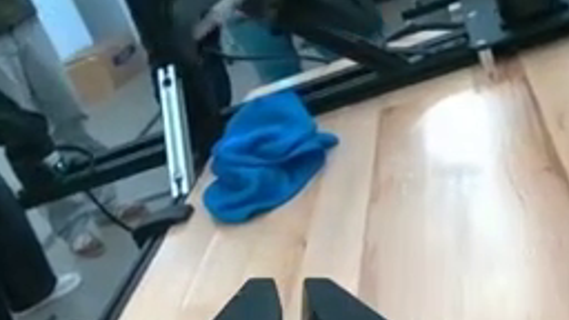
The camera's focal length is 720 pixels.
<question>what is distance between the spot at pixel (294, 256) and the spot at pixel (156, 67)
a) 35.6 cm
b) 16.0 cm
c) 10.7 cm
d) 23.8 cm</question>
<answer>a</answer>
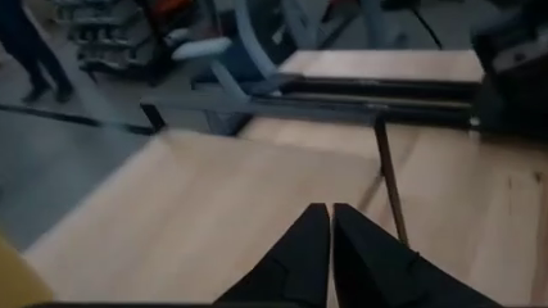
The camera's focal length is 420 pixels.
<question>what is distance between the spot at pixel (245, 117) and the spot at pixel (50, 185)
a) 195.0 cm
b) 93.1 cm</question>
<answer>a</answer>
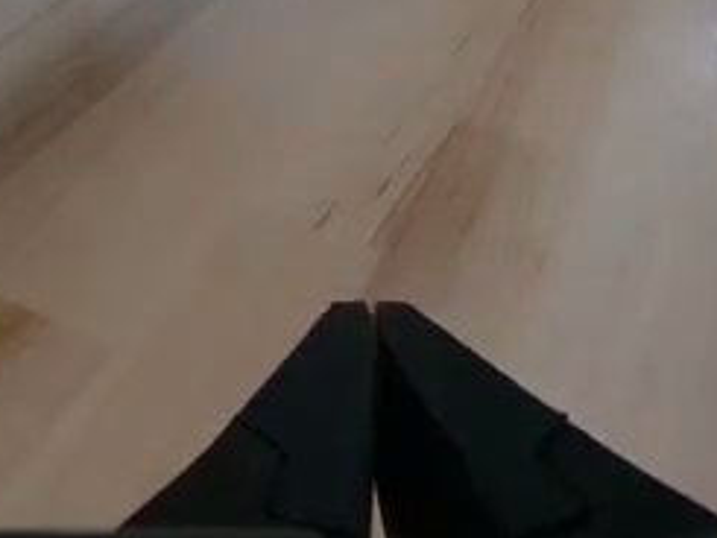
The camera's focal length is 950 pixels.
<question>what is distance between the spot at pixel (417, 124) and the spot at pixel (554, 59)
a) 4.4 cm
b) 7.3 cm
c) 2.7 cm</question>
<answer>b</answer>
